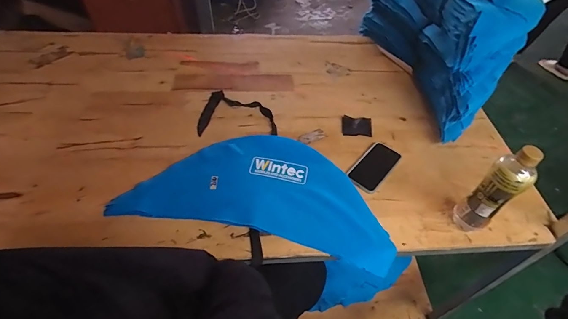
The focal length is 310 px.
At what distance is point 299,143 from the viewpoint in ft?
2.450

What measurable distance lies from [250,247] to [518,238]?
542 mm

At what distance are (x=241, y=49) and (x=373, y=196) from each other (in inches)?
25.14

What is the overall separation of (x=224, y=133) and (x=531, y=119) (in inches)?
88.26

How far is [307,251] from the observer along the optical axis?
0.596m

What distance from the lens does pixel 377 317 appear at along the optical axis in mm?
1125

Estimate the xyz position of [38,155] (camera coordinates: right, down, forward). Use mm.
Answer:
(-538, -9, 712)

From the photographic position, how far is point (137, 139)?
0.756 m

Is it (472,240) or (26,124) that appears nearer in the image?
(472,240)

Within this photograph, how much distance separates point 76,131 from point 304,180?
1.820 feet

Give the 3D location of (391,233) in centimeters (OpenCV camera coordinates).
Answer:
(21.5, 14.8, 61.7)

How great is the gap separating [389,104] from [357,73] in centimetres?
15.3

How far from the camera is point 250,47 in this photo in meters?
1.008

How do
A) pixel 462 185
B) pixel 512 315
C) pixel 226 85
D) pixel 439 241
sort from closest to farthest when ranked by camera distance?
pixel 439 241 → pixel 462 185 → pixel 226 85 → pixel 512 315

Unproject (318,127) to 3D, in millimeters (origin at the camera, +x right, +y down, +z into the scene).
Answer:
(90, -83, 806)

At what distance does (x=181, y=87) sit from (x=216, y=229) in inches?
18.01

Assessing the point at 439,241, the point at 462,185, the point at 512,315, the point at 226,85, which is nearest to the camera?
the point at 439,241

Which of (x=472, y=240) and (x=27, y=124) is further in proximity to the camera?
(x=27, y=124)

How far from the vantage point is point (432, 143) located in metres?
0.777

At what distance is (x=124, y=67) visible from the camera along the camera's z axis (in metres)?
0.921

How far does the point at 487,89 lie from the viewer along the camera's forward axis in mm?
689

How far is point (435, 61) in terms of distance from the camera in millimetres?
828

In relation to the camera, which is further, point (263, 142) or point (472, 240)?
point (263, 142)
